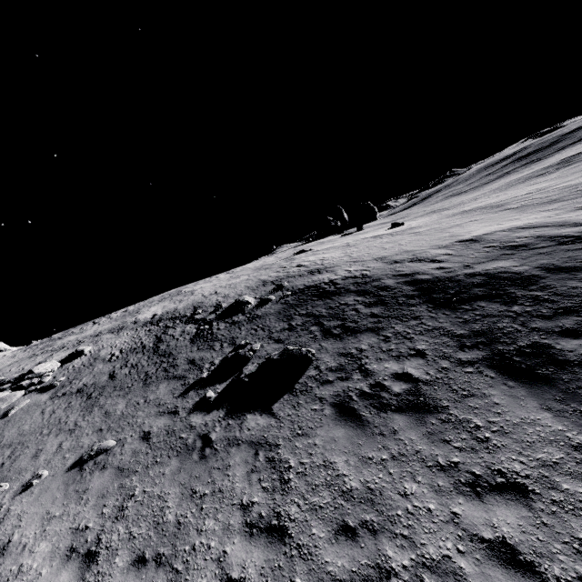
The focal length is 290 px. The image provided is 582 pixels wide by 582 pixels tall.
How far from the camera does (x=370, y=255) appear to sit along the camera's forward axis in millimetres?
20422

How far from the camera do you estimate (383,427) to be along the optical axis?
22.3 feet

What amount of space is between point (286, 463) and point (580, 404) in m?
6.14

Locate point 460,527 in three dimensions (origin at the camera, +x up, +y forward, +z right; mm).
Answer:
(-3692, 4535, 2643)

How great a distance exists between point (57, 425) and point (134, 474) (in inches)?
230

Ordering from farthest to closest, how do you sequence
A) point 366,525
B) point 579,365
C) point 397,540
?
1. point 579,365
2. point 366,525
3. point 397,540

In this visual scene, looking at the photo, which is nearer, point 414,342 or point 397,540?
point 397,540

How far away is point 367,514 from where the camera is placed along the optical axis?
204 inches

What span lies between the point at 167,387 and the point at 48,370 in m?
9.51

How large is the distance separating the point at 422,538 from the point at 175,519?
503cm

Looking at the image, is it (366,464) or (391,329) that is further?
(391,329)

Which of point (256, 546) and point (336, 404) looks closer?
point (256, 546)

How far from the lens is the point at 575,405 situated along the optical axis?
225 inches

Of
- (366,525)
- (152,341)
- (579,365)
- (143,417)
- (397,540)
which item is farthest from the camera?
(152,341)

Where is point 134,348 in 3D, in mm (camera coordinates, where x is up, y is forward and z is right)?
(-3339, 16828, -9071)

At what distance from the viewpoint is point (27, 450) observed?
10297 mm

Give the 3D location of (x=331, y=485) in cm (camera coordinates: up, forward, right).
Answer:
(-396, 594, 83)

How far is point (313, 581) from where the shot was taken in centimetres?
456

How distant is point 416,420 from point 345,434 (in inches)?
65.7

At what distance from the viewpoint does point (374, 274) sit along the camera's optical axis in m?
16.2

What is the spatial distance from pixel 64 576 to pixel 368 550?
6.18 m

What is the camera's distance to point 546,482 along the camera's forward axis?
4703 mm

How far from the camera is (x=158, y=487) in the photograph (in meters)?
7.32
